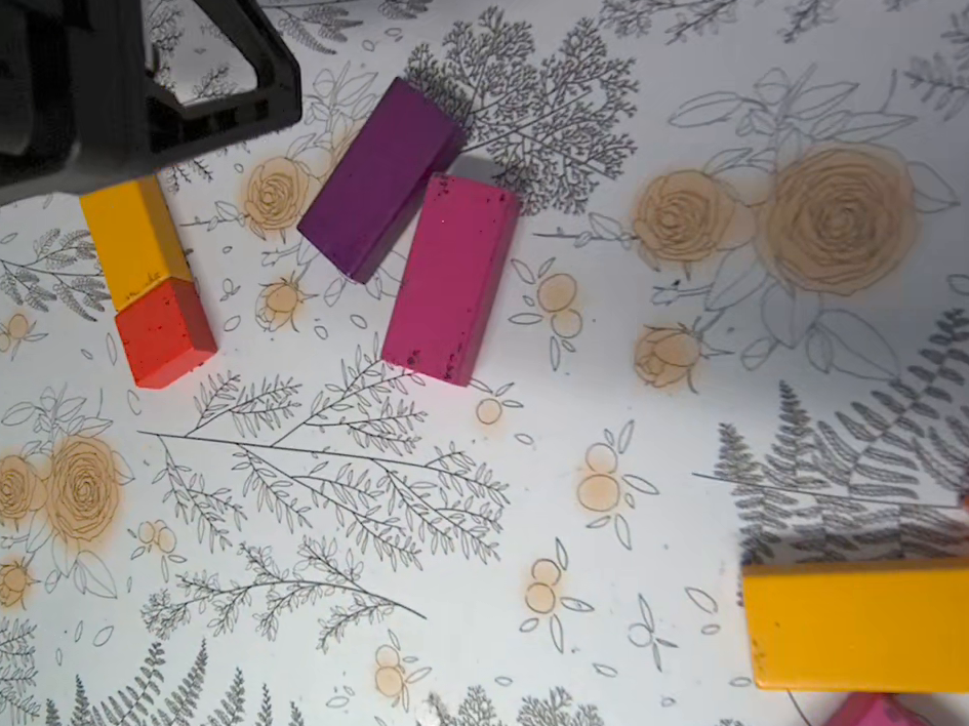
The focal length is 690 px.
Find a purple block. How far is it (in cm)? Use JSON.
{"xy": [410, 137], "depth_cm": 23.0}
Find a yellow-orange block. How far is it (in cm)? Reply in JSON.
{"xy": [916, 624], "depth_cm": 17.4}
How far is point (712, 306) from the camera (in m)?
0.207
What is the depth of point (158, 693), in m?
0.276
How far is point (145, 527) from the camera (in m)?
0.281
